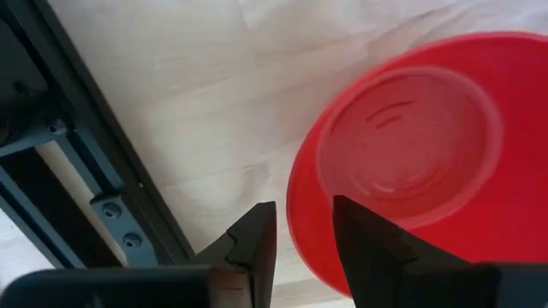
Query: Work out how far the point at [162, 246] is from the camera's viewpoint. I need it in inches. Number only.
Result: 6.2
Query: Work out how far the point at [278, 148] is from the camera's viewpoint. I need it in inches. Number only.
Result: 5.5
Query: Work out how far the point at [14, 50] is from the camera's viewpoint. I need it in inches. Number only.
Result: 3.5
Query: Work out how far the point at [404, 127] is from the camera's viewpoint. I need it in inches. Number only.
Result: 4.7
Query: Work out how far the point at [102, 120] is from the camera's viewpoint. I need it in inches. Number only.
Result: 5.1
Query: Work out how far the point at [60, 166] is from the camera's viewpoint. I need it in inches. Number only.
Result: 5.7
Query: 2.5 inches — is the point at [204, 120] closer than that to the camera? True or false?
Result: False
